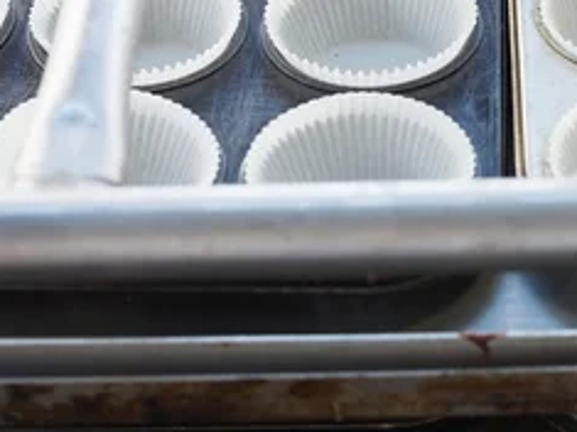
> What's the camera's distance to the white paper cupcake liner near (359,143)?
Roughly 82 centimeters.
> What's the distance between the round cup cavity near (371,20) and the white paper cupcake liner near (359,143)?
Just about 7 centimeters.
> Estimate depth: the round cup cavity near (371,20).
I'd estimate 88 centimeters.
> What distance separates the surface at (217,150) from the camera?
Roughly 80 centimeters.
